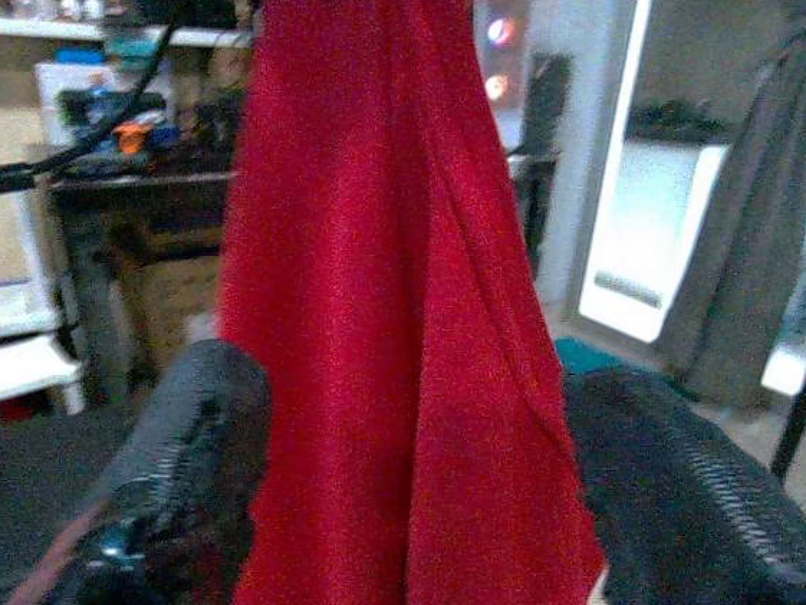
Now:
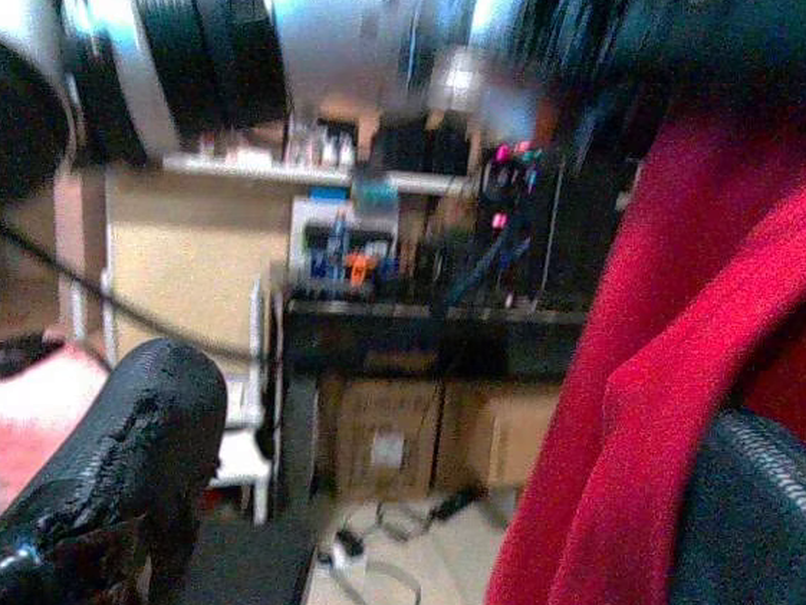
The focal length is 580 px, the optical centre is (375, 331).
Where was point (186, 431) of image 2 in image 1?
on the gripper
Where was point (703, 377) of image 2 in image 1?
moved
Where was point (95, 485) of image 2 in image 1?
on the gripper
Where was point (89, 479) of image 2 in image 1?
on the gripper
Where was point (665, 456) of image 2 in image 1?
moved
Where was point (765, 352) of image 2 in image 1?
moved
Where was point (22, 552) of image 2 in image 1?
on the gripper
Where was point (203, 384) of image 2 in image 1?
on the gripper
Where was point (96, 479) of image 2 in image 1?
on the gripper
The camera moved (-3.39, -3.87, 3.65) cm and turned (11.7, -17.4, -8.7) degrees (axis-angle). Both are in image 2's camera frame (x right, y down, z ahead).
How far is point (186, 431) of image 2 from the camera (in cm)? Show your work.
Match in image 1: it moves with the camera, so can't triangulate
Estimated depth: about 7.8 cm
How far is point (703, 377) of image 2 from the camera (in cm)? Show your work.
Match in image 1: it moved, so can't triangulate
Estimated depth: about 7.5 cm
